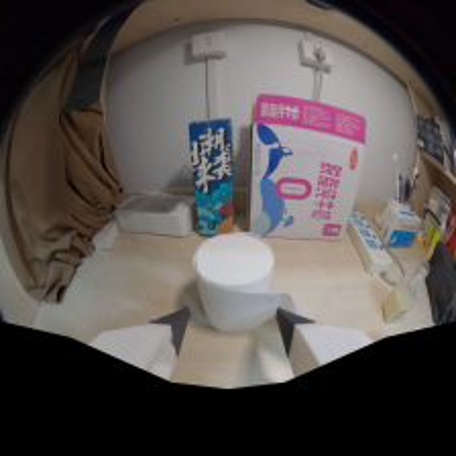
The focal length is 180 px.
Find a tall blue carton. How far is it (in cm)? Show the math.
Location: (212, 176)
Opposite edges: (195, 177), (234, 176)
Span in pixels = √((234 - 195)² + (177 - 176)²) = 39 px
Actual span ≈ 6.9 cm
Distance from the camera = focal length · actual span / span in pixels = 180 · 6.9 / 39 = 31.8 cm
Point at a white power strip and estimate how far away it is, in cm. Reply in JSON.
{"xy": [369, 245], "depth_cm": 28.9}
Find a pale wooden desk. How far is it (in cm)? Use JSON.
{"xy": [123, 290], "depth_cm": 25.9}
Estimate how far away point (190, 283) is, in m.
0.278
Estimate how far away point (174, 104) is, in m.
0.382
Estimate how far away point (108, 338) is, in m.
0.070
